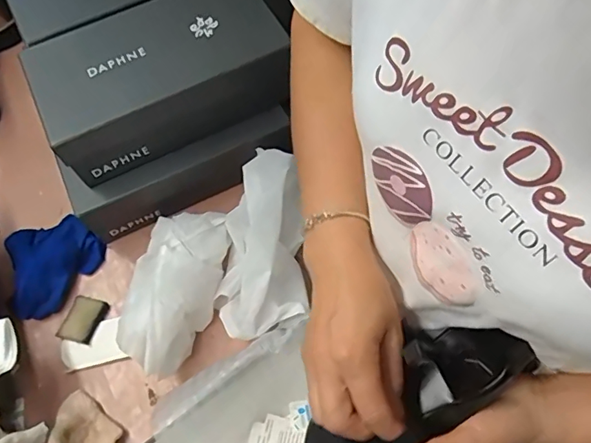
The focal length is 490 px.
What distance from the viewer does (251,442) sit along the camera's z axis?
54.7 centimetres

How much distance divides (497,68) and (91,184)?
1.685ft

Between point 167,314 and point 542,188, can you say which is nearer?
point 542,188

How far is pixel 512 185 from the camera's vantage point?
9.56 inches

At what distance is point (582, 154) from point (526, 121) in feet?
0.093

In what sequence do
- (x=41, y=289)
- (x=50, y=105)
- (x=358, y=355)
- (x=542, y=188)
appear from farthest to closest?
(x=41, y=289) > (x=50, y=105) > (x=358, y=355) > (x=542, y=188)

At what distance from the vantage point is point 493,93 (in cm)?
23.4

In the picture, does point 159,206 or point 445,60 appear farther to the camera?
point 159,206

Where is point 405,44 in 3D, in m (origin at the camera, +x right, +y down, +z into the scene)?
(0.060, -0.096, 0.264)

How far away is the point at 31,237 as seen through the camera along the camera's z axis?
0.654 meters

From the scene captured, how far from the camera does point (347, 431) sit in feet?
1.061

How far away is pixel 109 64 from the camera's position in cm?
57.3

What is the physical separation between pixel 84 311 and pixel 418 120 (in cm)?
52.8

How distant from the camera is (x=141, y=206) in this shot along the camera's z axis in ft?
2.138

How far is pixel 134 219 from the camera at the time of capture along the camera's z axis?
0.666 metres

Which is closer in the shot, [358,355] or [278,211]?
[358,355]

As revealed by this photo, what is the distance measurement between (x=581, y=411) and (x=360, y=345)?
166 millimetres

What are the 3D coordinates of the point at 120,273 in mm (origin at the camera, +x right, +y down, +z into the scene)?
(-241, 72, 672)

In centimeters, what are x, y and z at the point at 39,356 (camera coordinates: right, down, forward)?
(-32.5, 17.2, 61.9)

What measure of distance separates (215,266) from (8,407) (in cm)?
29.8

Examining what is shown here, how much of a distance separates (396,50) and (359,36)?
0.041 meters

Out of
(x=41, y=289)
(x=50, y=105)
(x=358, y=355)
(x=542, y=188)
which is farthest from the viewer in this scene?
(x=41, y=289)

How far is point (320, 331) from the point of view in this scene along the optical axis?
0.335 m
